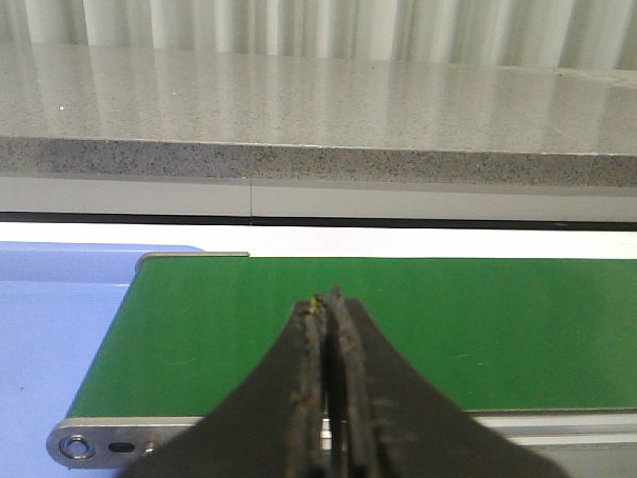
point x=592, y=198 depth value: 23.0 inches
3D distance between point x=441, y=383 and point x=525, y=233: 13.9 inches
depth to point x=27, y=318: 16.1 inches
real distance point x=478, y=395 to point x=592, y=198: 16.1 inches
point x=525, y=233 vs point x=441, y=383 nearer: point x=441, y=383
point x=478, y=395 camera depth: 10.5 inches
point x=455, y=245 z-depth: 21.4 inches
